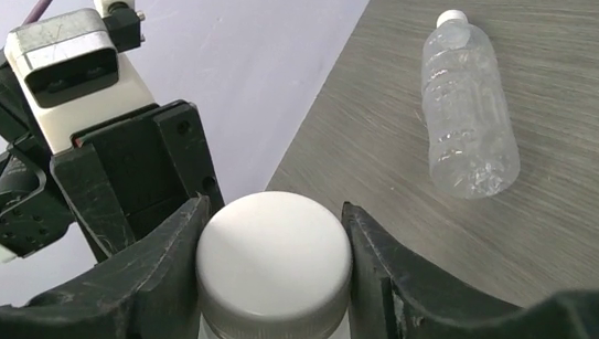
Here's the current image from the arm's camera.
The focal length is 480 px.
Find the distance between the surface at column 428, row 286 and the camera. No need to be exact. Answer: About 82 mm
Tell me the distance between the camera and the surface at column 412, row 32. No need to be exact. Answer: About 575 mm
I want to know how far the surface at column 130, row 319 is from the camera. No need to be exact. Answer: About 74 mm
Depth estimate for the surface at column 78, row 106, please. No need to be exact. Answer: About 235 mm
I'm trying to tell which is farther from the camera, the surface at column 76, row 303 or the surface at column 515, row 102. Answer: The surface at column 515, row 102
Find the distance between the surface at column 142, row 207 and the camera. No need to be exact. Answer: About 253 mm
